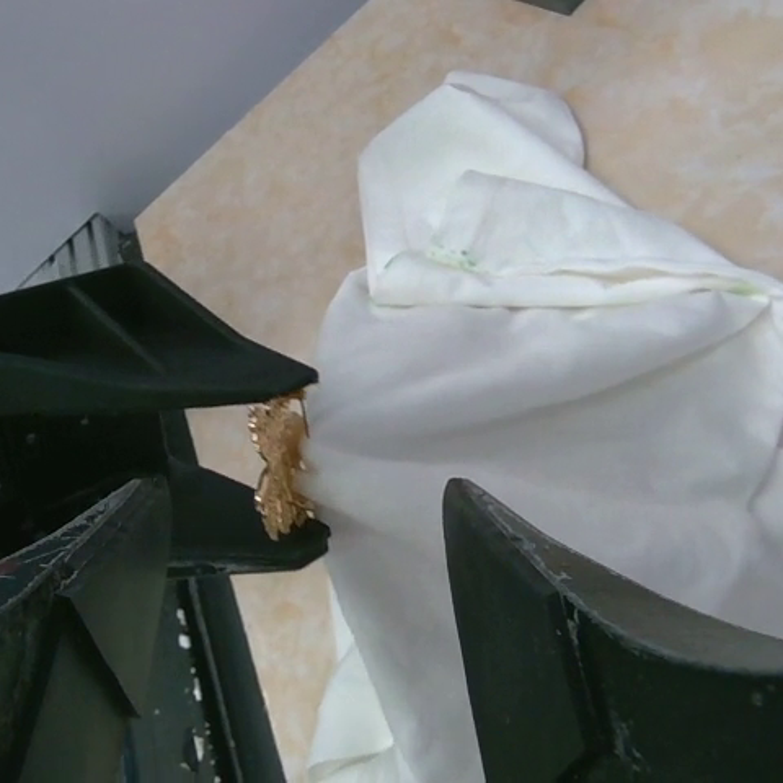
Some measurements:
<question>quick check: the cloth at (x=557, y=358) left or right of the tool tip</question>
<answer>right</answer>
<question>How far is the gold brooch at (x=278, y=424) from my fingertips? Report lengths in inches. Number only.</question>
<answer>1.0</answer>
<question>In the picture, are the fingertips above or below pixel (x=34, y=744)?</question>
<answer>above</answer>
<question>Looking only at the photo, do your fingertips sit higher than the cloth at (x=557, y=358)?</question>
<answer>no</answer>
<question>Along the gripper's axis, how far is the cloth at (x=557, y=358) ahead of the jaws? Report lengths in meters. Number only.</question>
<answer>0.138</answer>
